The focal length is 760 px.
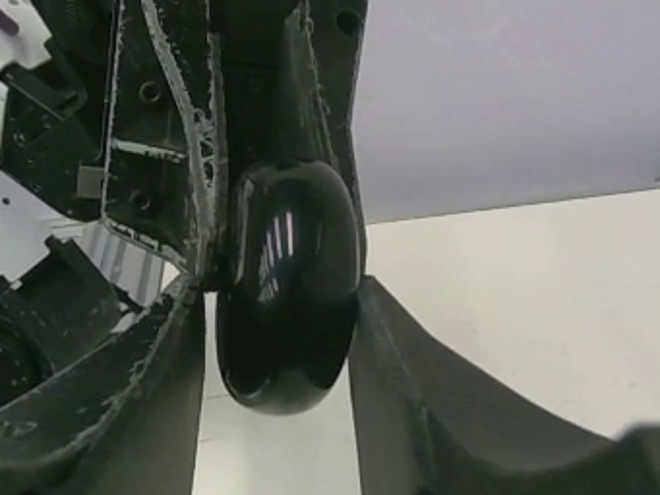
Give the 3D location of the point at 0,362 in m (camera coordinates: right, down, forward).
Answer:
(-0.200, 0.070, 0.450)

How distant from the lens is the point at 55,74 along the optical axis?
12.74 inches

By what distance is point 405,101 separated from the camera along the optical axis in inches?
29.81

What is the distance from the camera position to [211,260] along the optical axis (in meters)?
0.146

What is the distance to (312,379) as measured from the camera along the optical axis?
12.9 cm

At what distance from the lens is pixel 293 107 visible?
0.583ft

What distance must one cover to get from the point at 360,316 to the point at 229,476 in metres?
0.408

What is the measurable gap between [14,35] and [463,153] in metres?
0.541

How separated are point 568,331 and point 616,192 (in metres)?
0.256

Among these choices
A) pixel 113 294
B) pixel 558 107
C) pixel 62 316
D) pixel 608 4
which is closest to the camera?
pixel 62 316

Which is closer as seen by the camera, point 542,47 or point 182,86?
point 182,86

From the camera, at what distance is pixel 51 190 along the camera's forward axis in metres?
0.337

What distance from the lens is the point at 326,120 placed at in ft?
0.571

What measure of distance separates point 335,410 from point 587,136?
436mm

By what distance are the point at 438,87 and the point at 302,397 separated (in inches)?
25.90

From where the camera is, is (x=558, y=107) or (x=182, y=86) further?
(x=558, y=107)

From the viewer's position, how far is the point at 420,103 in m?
0.760

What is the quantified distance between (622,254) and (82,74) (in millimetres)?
510

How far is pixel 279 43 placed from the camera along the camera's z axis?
212 millimetres

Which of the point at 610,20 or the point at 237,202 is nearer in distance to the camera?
the point at 237,202

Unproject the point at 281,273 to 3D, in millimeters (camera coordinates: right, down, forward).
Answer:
(-8, 4, 125)

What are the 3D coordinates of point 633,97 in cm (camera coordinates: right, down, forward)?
(30.9, -15.4, 77.7)

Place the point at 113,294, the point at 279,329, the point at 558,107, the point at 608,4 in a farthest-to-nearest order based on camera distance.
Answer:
1. the point at 558,107
2. the point at 608,4
3. the point at 113,294
4. the point at 279,329
